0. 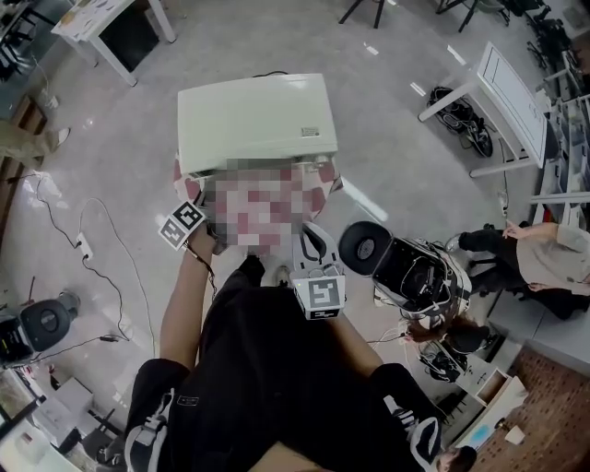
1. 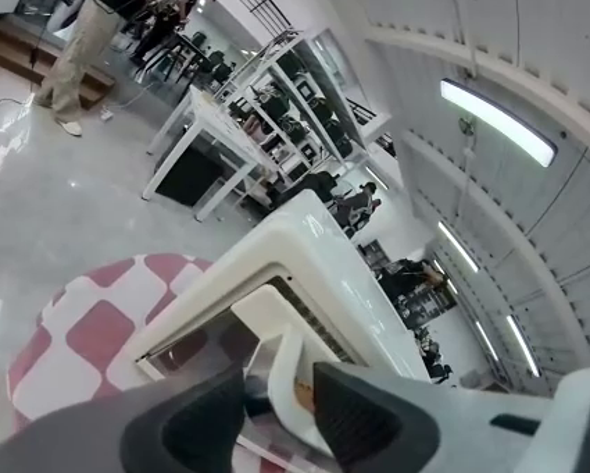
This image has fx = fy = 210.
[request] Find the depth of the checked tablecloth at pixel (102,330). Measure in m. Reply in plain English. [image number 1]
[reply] 0.18 m.
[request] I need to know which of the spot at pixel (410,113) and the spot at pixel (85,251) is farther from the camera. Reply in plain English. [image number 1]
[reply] The spot at pixel (410,113) is deeper.
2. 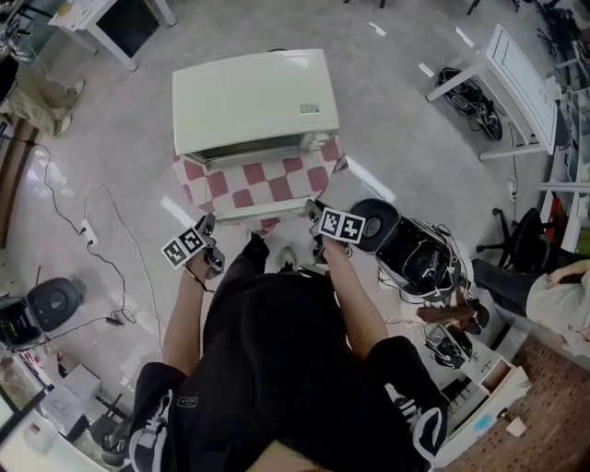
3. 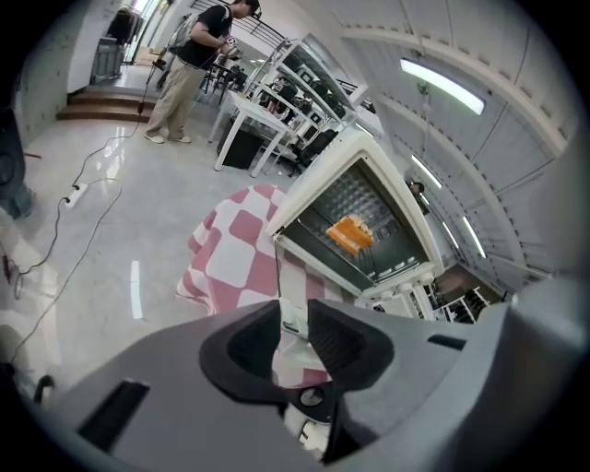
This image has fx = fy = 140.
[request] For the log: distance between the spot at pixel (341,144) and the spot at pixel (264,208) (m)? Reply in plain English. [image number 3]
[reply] It comes to 0.24 m.
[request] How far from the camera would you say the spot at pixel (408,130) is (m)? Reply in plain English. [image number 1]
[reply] Around 3.38 m.
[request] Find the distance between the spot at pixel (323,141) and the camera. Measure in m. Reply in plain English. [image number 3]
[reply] Around 2.05 m.
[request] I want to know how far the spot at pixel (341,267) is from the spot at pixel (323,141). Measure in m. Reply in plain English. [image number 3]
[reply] The distance is about 2.38 m.
